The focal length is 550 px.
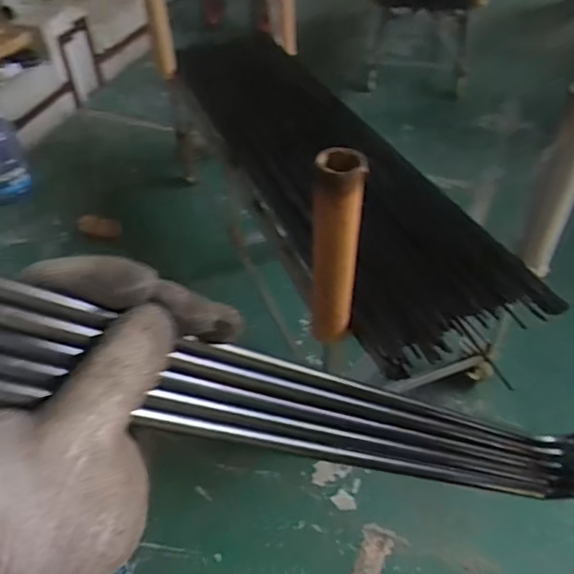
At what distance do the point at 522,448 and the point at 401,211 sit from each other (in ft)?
4.998

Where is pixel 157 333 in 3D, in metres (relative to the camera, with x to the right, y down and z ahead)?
(-0.055, 0.020, 0.237)

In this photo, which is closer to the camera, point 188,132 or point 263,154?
point 263,154

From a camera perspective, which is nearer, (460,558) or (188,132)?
(460,558)

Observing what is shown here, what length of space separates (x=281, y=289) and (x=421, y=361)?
0.814 m

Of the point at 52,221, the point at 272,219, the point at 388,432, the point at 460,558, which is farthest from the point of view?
the point at 52,221

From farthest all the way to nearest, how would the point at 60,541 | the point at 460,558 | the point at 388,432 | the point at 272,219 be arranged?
the point at 272,219, the point at 460,558, the point at 388,432, the point at 60,541

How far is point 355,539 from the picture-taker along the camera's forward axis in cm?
158.8

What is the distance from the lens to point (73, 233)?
2633 millimetres

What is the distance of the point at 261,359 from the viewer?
0.296m

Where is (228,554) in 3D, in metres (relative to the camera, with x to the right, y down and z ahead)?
(-0.166, 0.758, 1.575)

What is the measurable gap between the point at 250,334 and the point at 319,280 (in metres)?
0.932

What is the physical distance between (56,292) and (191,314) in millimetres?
58

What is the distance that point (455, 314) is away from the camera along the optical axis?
1.418 metres

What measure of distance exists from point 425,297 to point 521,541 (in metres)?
0.698

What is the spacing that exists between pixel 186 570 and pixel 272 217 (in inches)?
42.47

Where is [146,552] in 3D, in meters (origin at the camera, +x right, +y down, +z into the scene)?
(-0.396, 0.750, 1.565)

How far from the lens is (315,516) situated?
164.9 centimetres

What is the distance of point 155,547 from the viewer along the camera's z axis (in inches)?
61.65

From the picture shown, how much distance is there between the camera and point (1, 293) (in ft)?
0.733

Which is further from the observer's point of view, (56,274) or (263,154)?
(263,154)

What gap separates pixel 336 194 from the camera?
1106mm

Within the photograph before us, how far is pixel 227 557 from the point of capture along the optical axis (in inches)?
61.94
